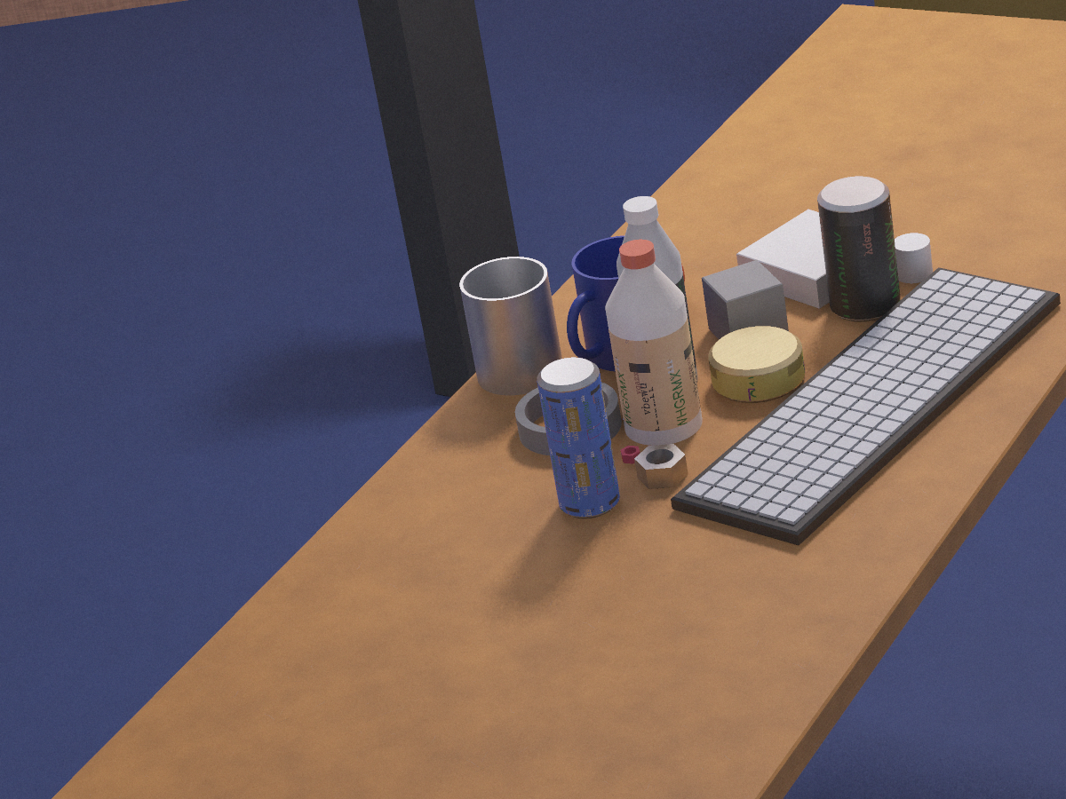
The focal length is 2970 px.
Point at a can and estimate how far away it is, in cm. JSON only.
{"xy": [756, 364], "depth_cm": 265.0}
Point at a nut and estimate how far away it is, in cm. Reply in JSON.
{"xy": [661, 466], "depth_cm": 255.6}
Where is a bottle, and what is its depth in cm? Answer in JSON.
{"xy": [652, 351], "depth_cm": 257.5}
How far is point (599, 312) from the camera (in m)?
2.720
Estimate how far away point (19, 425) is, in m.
4.556
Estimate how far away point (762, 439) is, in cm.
257.4
